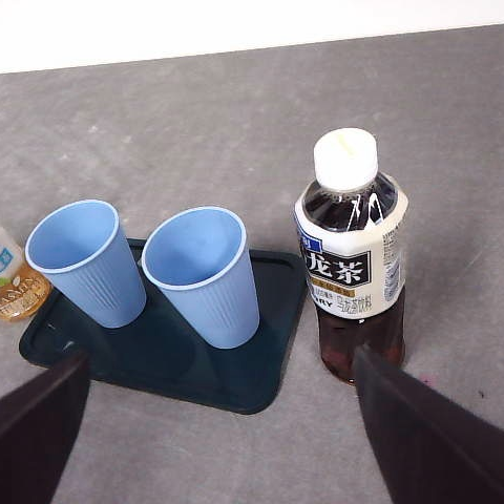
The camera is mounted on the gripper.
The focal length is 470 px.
in gripper frame, up/down to the white cap near <344, 152>? No need to be exact.
3 centimetres up
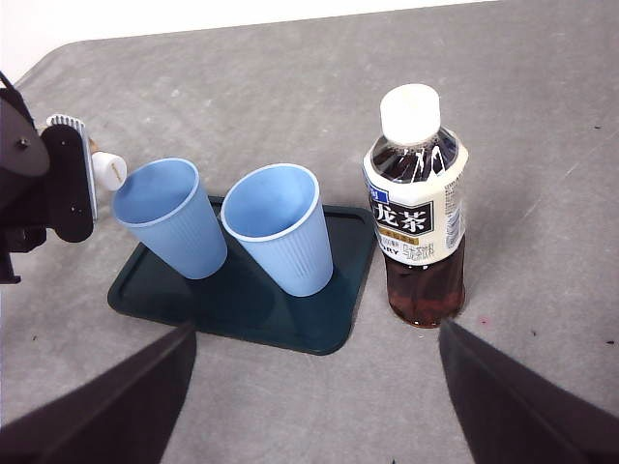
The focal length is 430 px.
in gripper frame, up/down to the dark bottle near <413, 164>? No need to be exact.
2 centimetres up
